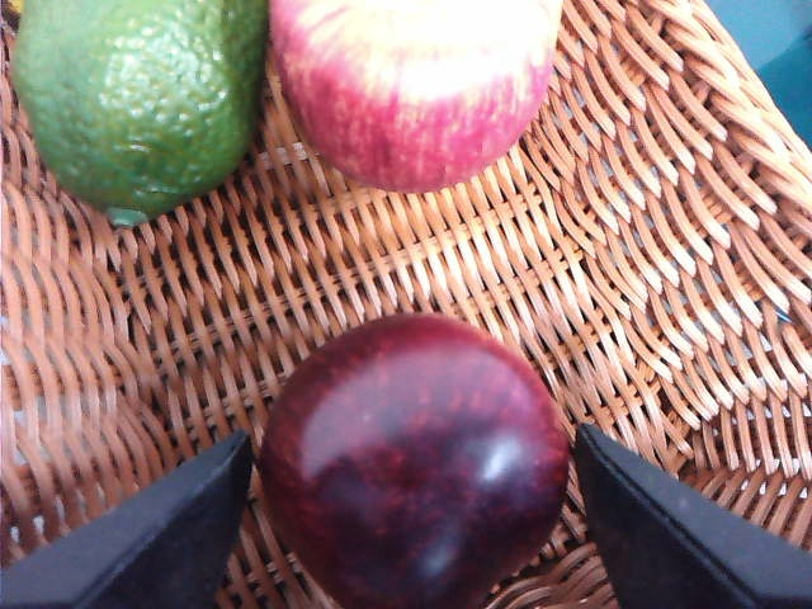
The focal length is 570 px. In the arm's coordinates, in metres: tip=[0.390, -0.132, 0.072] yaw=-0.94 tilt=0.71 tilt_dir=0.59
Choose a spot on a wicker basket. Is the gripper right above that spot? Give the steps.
Wicker basket: pixel (609, 255)
Going straight down, the gripper lands at: (420, 443)
Gap right in the image ≈ 0.057 m
Gap up in the image ≈ 0.058 m
Image right, in the arm's axes = (cos(yaw), sin(yaw)) = (cos(-0.94), sin(-0.94)) = (0.590, -0.808)
Image up, in the arm's axes = (-sin(yaw), cos(yaw)) = (0.808, 0.590)
Move = gap right × image right + gap up × image up = 0.057 × (0.590, -0.808) + 0.058 × (0.808, 0.590) = (0.080, -0.012) m
New position = tip + move = (0.390, -0.132) + (0.080, -0.012) = (0.470, -0.144) m
Length of the move = √(0.080² + (-0.012)²) = 0.081 m
Lined up (within 0.02 m)? 0.081 ≥ 0.02, so no
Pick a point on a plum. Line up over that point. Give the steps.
Plum: pixel (414, 464)
Going straight down, the gripper lands at: (420, 443)
Gap right in the image ≈ -0.003 m
Gap up in the image ≈ -0.007 m
Image right, in the arm's axes = (cos(yaw), sin(yaw)) = (cos(-0.94), sin(-0.94)) = (0.590, -0.808)
Image up, in the arm's axes = (-sin(yaw), cos(yaw)) = (0.808, 0.590)
Move = gap right × image right + gap up × image up = -0.003 × (0.590, -0.808) + (-0.007) × (0.808, 0.590) = (-0.007, -0.002) m
New position = tip + move = (0.390, -0.132) + (-0.007, -0.002) = (0.383, -0.134) m
Length of the move = √((-0.007)² + (-0.002)²) = 0.007 m
Lined up to begin with (within 0.02 m)? 0.007 < 0.02, so yes
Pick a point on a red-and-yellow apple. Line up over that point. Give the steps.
Red-and-yellow apple: pixel (406, 88)
Going straight down, the gripper lands at: (420, 443)
Gap right in the image ≈ -0.003 m
Gap up in the image ≈ 0.067 m
Image right, in the arm's axes = (cos(yaw), sin(yaw)) = (cos(-0.94), sin(-0.94)) = (0.590, -0.808)
Image up, in the arm's axes = (-sin(yaw), cos(yaw)) = (0.808, 0.590)
Move = gap right × image right + gap up × image up = -0.003 × (0.590, -0.808) + 0.067 × (0.808, 0.590) = (0.052, 0.042) m
New position = tip + move = (0.390, -0.132) + (0.052, 0.042) = (0.442, -0.090) m
Length of the move = √(0.052² + 0.042²) = 0.067 m
Lined up to begin with (within 0.02 m)? 0.067 ≥ 0.02, so no
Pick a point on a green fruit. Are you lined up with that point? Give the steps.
Green fruit: pixel (133, 97)
Going straight down, the gripper lands at: (420, 443)
Gap right in the image ≈ -0.063 m
Gap up in the image ≈ 0.072 m
Image right, in the arm's axes = (cos(yaw), sin(yaw)) = (cos(-0.94), sin(-0.94)) = (0.590, -0.808)
Image up, in the arm's axes = (-sin(yaw), cos(yaw)) = (0.808, 0.590)
Move = gap right × image right + gap up × image up = -0.063 × (0.590, -0.808) + 0.072 × (0.808, 0.590) = (0.021, 0.093) m
New position = tip + move = (0.390, -0.132) + (0.021, 0.093) = (0.411, -0.039) m
Length of the move = √(0.021² + 0.093²) = 0.095 m
Lined up (within 0.02 m)? 0.095 ≥ 0.02, so no
